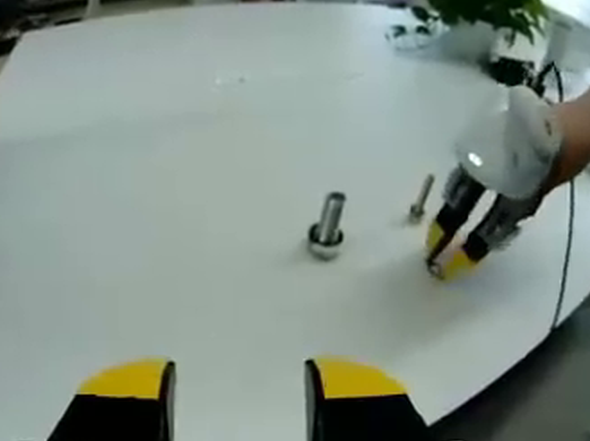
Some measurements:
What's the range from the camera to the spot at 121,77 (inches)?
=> 23.8 inches.
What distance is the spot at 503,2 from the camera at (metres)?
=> 0.742 metres.
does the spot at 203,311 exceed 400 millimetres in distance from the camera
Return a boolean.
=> False
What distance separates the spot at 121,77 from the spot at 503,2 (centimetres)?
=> 91.3 centimetres.
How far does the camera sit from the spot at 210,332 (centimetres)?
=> 29.5 centimetres.
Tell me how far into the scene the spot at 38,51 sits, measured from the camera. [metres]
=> 0.701 metres.
